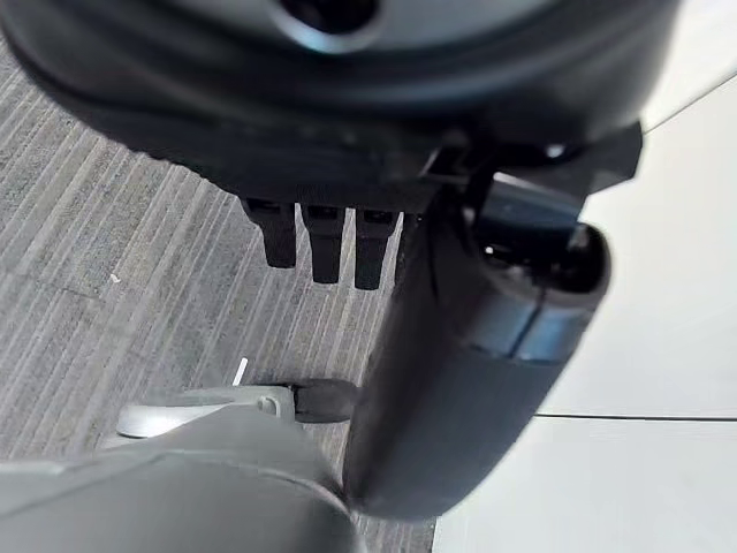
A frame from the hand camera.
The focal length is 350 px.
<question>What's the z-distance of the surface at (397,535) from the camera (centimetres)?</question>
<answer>58.6</answer>
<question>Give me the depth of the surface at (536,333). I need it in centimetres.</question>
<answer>4.8</answer>
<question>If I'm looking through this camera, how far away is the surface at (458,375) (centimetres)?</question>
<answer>5.4</answer>
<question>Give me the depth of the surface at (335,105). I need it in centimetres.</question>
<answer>4.7</answer>
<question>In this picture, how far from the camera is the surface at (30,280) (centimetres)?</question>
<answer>52.5</answer>
